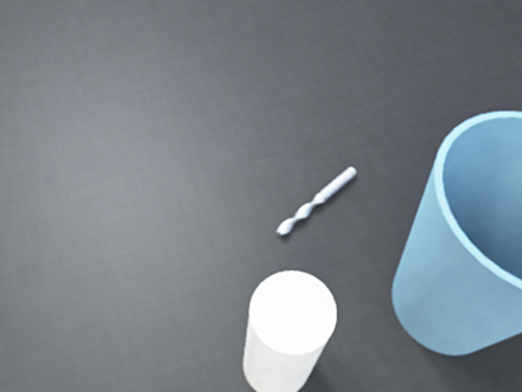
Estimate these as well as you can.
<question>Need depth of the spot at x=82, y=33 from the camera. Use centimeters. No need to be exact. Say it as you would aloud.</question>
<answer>Thirty-eight centimetres</answer>
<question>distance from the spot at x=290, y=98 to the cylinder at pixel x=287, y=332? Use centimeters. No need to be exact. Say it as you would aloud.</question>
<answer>Twenty centimetres</answer>
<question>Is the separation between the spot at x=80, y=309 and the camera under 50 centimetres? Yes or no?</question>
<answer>Yes</answer>
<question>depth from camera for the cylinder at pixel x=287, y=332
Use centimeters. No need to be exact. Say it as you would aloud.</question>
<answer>Twenty centimetres</answer>
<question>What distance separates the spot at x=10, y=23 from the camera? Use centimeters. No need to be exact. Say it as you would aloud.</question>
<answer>Thirty-eight centimetres</answer>
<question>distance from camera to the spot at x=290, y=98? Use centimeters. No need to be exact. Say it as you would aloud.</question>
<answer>Thirty-six centimetres</answer>
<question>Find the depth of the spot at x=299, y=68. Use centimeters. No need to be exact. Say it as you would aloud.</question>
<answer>Thirty-eight centimetres</answer>
